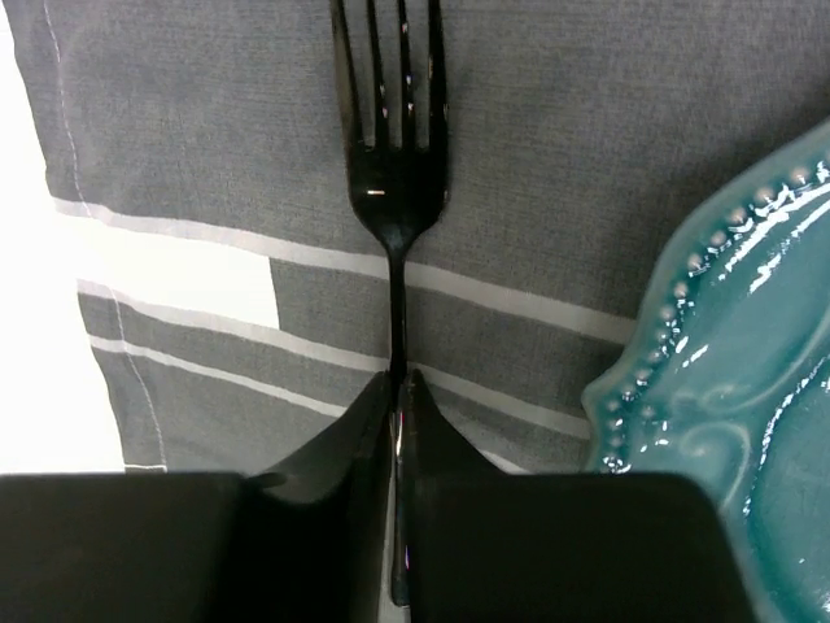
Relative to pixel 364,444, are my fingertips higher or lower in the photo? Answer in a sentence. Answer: In the photo, the fingertips appear higher than pixel 364,444.
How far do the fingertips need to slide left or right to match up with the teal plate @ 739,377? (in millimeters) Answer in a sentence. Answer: The left/right gap between the gripper fingers and the teal plate @ 739,377 measures 66 millimeters right.
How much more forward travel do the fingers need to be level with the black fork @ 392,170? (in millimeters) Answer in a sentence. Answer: Counting only the direction the gripper points, the black fork @ 392,170 is ahead of the jaw tips by 15 millimeters.
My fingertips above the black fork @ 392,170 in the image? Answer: No.
